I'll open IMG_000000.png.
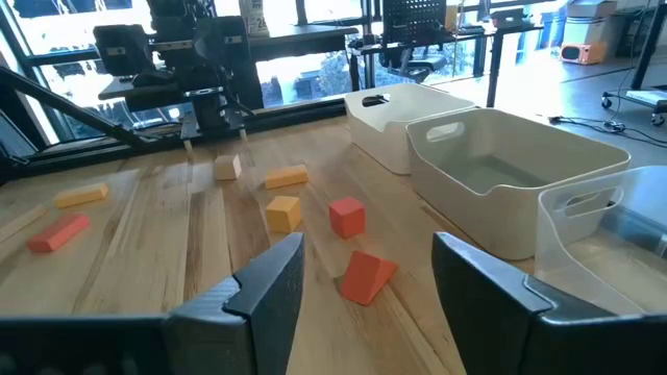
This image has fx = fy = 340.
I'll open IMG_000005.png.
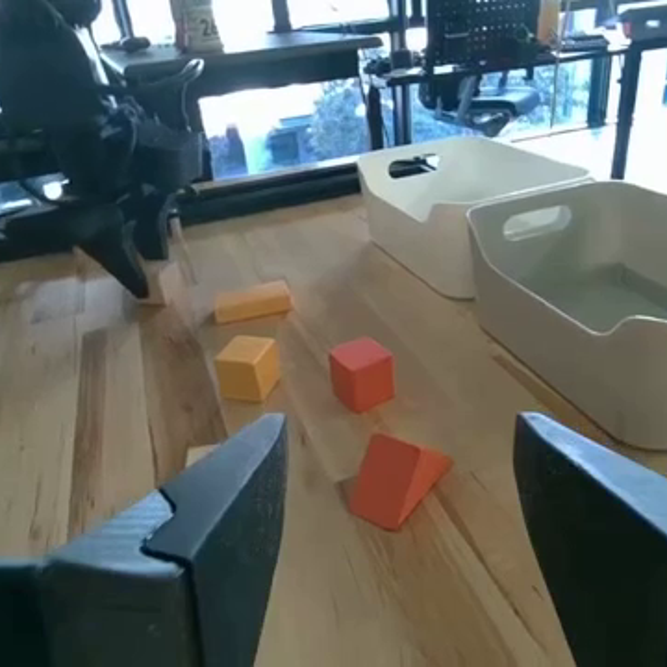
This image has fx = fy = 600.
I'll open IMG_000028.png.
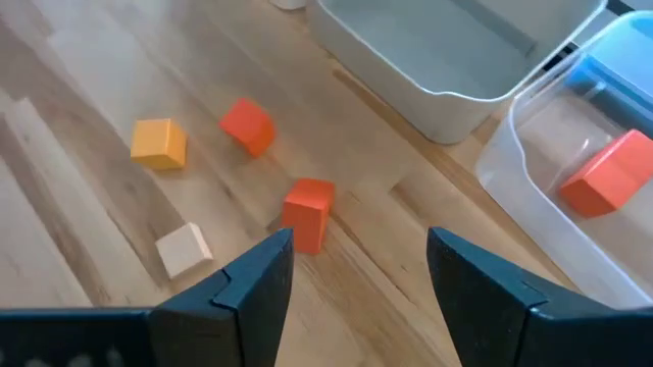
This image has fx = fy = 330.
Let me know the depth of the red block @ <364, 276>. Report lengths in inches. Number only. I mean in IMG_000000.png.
11.4
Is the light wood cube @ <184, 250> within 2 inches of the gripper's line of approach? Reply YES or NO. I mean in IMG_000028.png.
NO
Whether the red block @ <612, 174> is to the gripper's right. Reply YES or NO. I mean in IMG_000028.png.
YES
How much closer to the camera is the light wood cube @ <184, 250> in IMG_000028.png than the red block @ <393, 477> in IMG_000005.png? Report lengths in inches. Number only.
1.8
